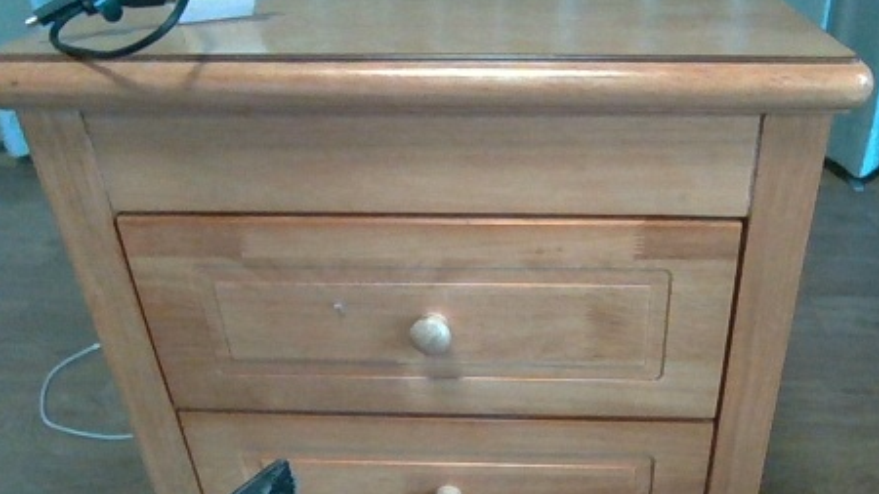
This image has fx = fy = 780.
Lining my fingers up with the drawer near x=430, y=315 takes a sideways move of 0.075 meters to the left.
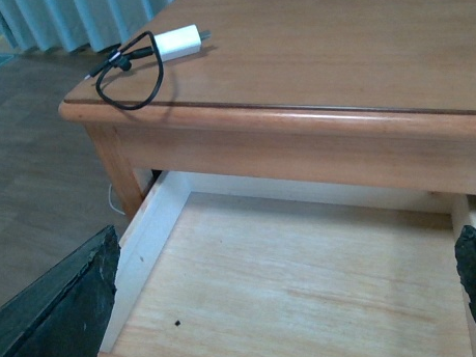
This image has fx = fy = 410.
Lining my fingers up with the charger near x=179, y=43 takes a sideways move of 0.079 meters to the left.
